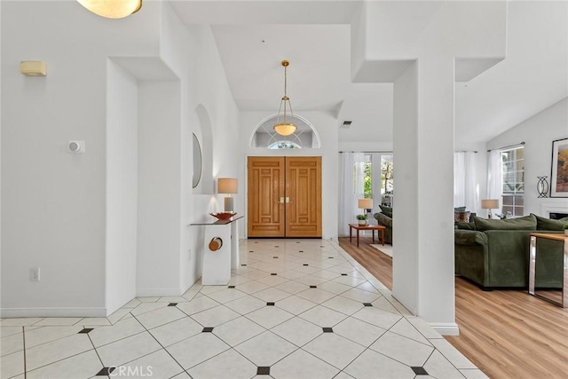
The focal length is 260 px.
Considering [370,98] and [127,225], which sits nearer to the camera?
[127,225]

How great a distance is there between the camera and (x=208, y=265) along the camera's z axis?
344cm

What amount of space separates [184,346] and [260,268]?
2245 mm

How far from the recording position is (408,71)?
8.84 feet

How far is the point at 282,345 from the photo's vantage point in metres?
2.04

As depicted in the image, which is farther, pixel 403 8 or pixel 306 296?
pixel 306 296

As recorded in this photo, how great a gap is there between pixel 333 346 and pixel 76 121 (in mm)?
3089

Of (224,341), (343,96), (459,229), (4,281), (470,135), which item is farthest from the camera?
(470,135)

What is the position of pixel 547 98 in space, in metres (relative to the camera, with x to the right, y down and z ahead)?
(6.50, -2.26, 6.47)

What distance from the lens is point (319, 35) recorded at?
4.54m

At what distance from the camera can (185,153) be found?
3.20m

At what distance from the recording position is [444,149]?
252 cm

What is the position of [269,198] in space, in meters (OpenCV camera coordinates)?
(-0.40, 0.24, 7.21)

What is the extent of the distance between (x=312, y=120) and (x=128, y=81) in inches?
197

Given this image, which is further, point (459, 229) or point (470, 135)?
point (470, 135)

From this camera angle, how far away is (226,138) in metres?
5.54

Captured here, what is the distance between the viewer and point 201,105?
391 centimetres

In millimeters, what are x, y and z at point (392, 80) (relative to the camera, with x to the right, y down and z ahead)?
(1257, -1262, 3025)

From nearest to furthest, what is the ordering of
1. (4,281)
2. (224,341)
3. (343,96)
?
(224,341), (4,281), (343,96)

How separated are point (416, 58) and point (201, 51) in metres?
2.91

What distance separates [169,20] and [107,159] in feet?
5.09

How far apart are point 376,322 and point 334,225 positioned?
15.6 feet

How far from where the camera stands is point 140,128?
3.03m
